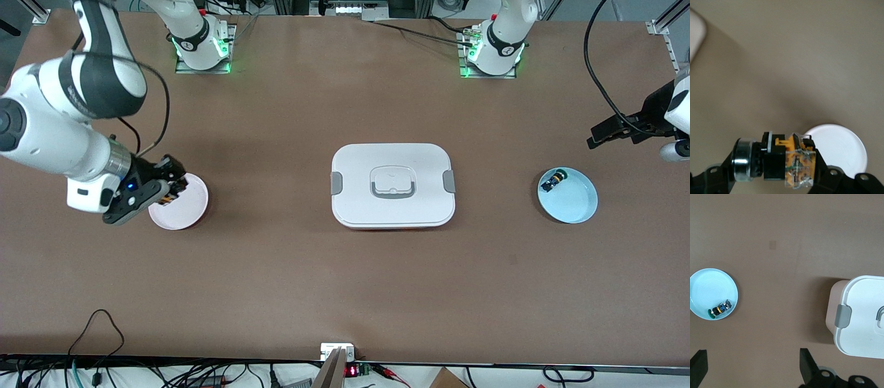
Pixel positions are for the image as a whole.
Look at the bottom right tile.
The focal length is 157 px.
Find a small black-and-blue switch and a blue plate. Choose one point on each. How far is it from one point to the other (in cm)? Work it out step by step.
Small black-and-blue switch: pixel (719, 309), depth ~ 53.6 cm
Blue plate: pixel (706, 289), depth ~ 56.1 cm
Gap in the image plane ~ 8.8 cm
Depth gap = 56.1 - 53.6 = 2.5 cm
Straight-line distance = sqrt(gap in the image plane**2 + depth gap**2) = sqrt(8.8**2 + 2.5**2) = 9.1 cm
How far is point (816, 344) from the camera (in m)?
0.606
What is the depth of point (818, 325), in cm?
59.4
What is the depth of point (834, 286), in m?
0.522
